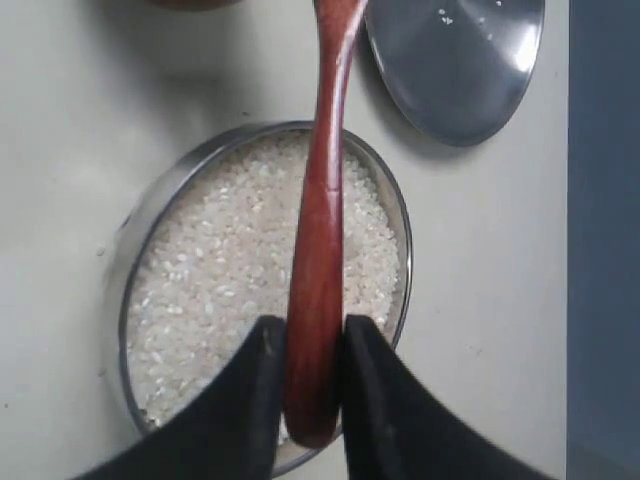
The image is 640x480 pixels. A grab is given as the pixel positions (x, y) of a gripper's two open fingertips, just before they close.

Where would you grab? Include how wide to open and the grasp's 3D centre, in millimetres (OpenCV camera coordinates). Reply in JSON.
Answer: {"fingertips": [[111, 192], [186, 236]], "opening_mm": 27, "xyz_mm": [-52, -1, 154]}

